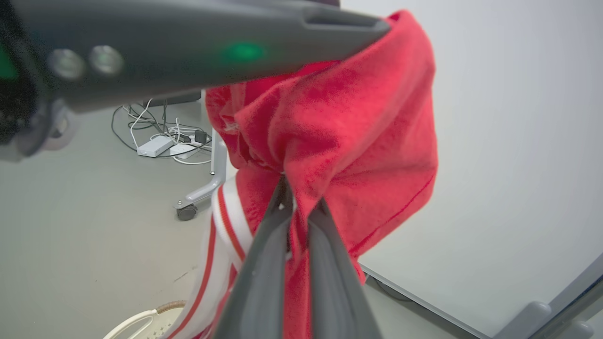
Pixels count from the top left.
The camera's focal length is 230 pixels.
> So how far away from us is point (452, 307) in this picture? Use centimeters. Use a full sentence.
Point (452, 307) lies at roughly 58.0 centimeters from the camera.
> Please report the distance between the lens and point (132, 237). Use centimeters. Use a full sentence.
Point (132, 237) has a depth from the camera of 69.9 centimeters.
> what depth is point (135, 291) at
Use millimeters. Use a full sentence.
Measured from the camera, point (135, 291) is 563 millimeters away.
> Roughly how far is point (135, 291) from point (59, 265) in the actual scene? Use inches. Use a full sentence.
Point (135, 291) and point (59, 265) sit about 9.0 inches from each other.
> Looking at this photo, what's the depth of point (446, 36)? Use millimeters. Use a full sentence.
Seen from the camera, point (446, 36) lies at a depth of 426 millimeters.
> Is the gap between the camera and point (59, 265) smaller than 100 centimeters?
yes
